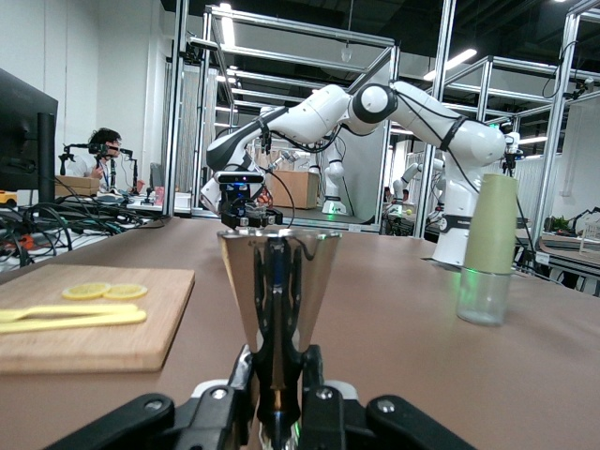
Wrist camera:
Moving the cup away from the photo's centre by pushing: which side is the pusher on, right or left?
left
In a depth visualization where nearer surfaces are drawn brighter, which would appear darker, the jigger or the cup?
the cup
Suppose the image is cut down the middle and the two halves trade places. Would the cup then sit in the left-hand half?
yes
Raising the minimum range of a depth filter until one of the cup or the jigger is dropped, which goes first?
the jigger
